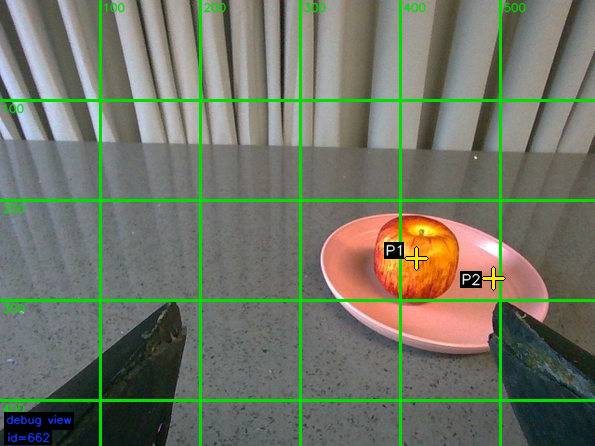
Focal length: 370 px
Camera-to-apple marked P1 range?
That's 29.0 cm.
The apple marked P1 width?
6.7 cm
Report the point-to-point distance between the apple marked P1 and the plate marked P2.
~11.7 cm
